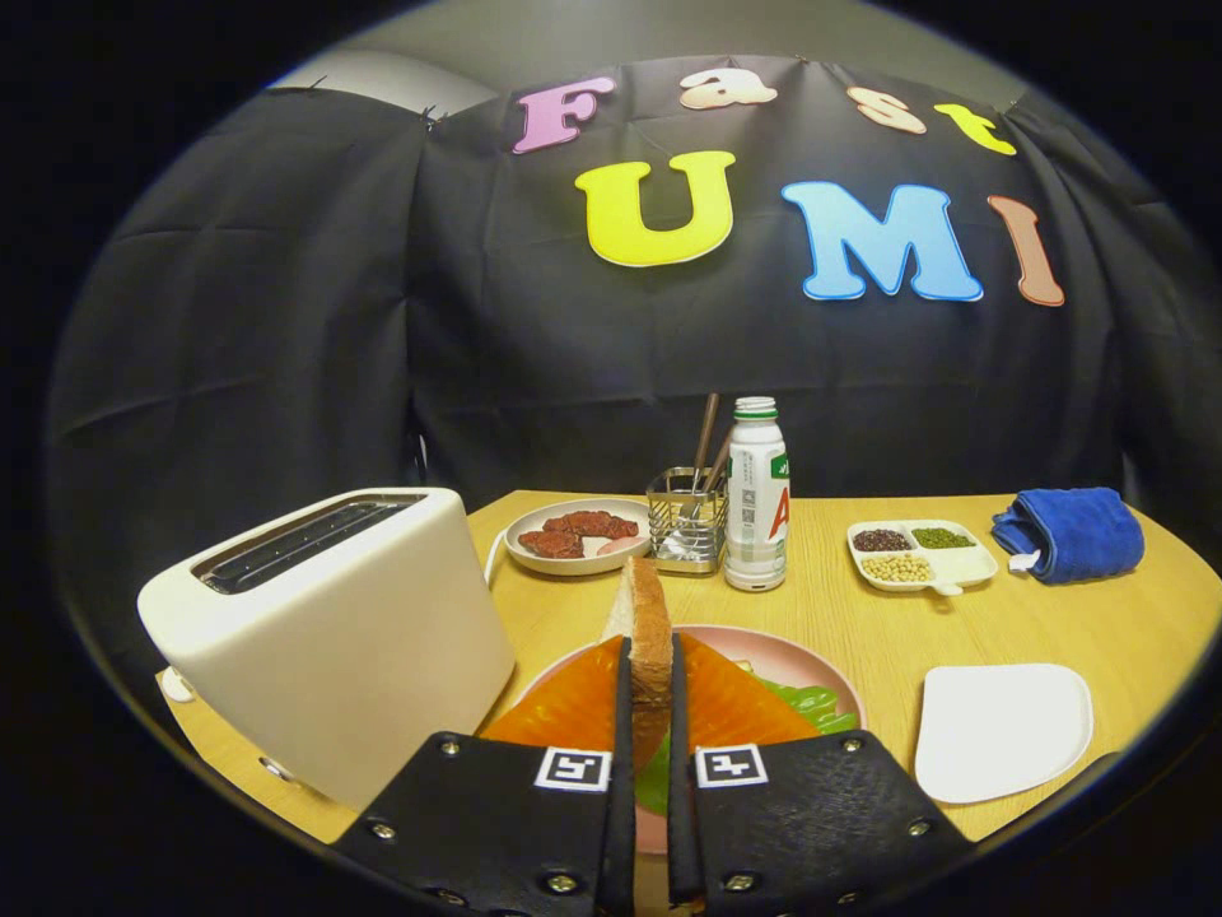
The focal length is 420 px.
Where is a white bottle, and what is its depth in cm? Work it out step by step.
Location: (758, 497)
Opposite edges: (728, 492), (790, 494)
Size in pixels = √((790 - 728)² + (494 - 492)²) = 62 px
True size ≈ 5.6 cm
Distance from the camera = focal length × true size / size in pixels = 420 × 5.6 / 62 = 37.9 cm
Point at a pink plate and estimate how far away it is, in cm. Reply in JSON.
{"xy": [808, 662], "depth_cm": 23.8}
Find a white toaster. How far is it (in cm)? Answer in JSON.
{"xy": [337, 624], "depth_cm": 12.1}
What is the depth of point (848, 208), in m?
0.539
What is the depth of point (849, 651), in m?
0.269
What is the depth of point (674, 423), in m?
0.724
